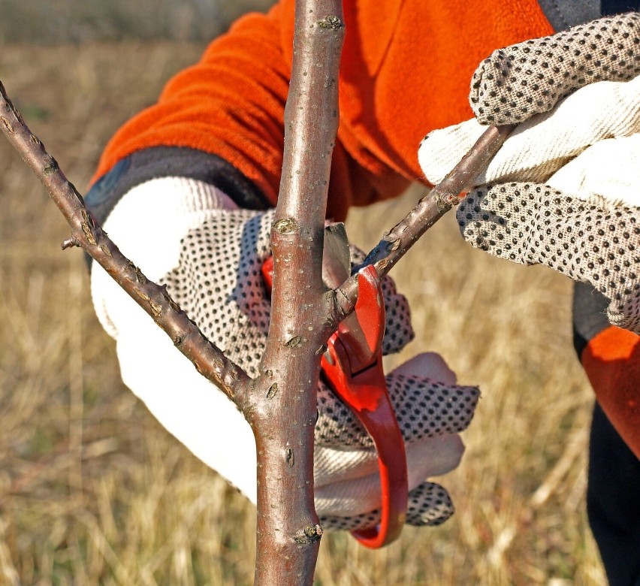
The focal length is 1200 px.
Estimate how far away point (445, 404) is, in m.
0.443
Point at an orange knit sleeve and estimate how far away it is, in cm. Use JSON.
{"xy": [222, 106], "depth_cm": 51.1}
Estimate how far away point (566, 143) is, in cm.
39.9
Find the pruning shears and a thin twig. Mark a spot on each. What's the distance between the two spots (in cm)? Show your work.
Pruning shears: at (368, 399), depth ≈ 40.5 cm
Thin twig: at (424, 213), depth ≈ 36.9 cm
Difference across the image ≈ 6.2 cm
Depth difference = 40.5 - 36.9 = 3.6 cm
Distance = sqrt(difference across the image^2 + depth difference^2) = sqrt(6.2^2 + 3.6^2) = 7.2 cm
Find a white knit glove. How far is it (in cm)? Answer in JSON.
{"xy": [239, 325], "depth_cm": 42.0}
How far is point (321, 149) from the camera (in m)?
0.367
